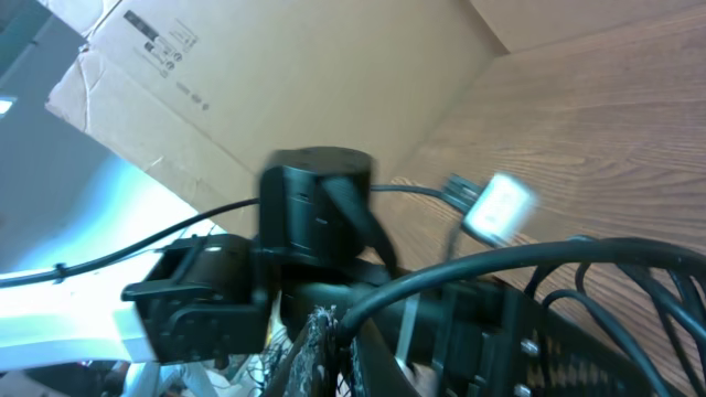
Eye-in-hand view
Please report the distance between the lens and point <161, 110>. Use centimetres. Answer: It's 76.3 cm away.
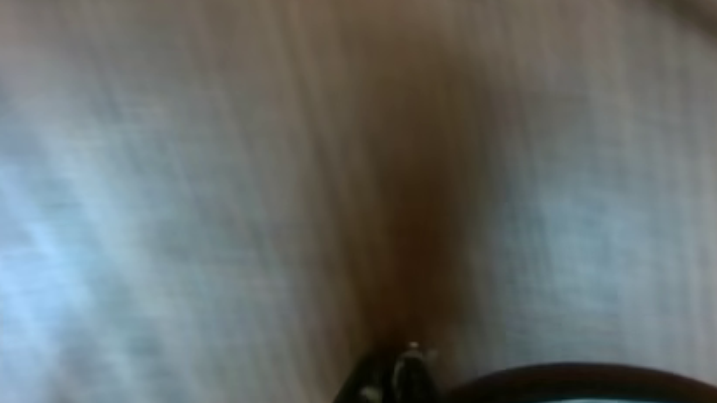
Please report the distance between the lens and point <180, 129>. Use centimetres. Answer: It's 8.8 cm away.
